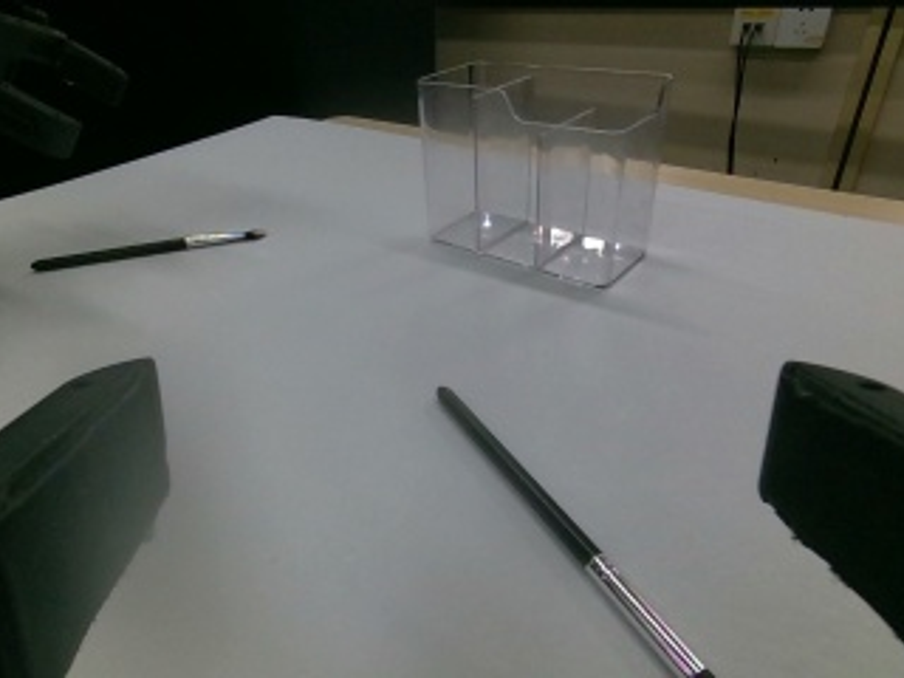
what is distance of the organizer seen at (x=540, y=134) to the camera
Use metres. 0.311 m from the camera.
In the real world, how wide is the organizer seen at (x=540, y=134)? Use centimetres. About 13.1 cm across.
